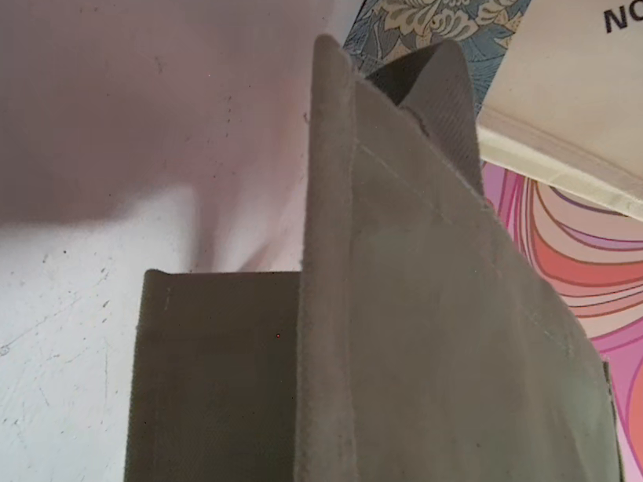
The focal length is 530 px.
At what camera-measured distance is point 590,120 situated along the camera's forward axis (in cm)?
37.7

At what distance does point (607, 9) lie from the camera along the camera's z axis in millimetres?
373

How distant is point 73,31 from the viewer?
15.7 cm

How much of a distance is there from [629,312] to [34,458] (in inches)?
28.90

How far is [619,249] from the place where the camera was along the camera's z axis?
74.5 centimetres

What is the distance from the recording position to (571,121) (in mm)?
379

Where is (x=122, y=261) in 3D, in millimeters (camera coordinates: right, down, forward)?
(-91, 9, 232)

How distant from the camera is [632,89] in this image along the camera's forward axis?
14.67 inches

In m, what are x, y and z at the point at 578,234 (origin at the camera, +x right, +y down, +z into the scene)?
(0.335, -0.002, 0.756)

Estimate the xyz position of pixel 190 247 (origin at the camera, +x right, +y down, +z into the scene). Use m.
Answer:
(-0.075, 0.004, 0.294)

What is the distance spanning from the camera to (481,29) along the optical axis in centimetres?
38.4

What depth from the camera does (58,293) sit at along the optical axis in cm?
19.9

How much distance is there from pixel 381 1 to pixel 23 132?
0.291 m

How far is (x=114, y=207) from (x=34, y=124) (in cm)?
5.8

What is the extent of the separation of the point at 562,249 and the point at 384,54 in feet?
1.567

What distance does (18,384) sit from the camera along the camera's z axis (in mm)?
197

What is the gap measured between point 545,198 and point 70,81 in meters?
0.711
